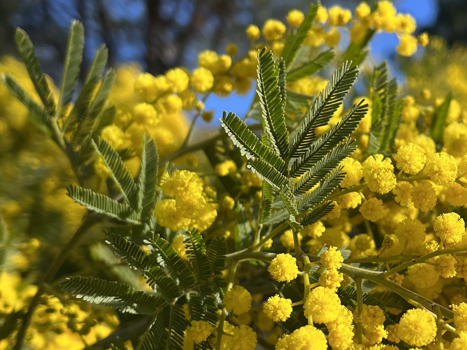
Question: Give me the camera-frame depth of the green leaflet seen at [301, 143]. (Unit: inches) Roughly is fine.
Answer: ~5 inches

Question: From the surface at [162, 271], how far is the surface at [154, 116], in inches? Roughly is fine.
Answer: ~2 inches

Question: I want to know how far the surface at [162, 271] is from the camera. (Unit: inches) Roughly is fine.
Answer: ~6 inches

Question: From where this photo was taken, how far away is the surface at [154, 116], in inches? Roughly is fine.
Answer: ~7 inches

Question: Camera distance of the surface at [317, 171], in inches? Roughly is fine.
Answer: ~5 inches

